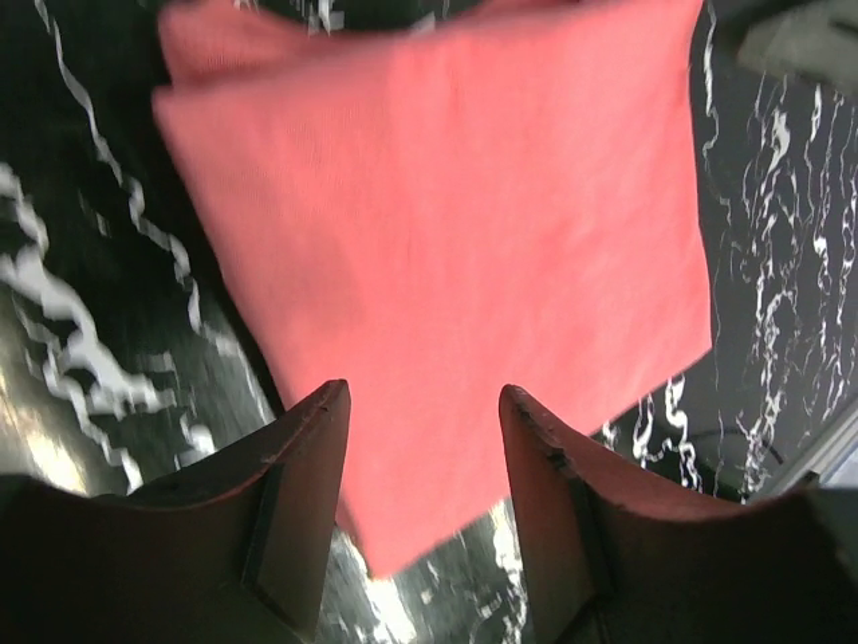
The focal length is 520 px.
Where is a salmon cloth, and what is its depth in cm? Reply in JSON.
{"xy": [448, 213], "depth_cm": 20.4}
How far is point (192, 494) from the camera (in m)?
0.068
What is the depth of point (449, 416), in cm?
23.1
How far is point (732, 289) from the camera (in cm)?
39.4
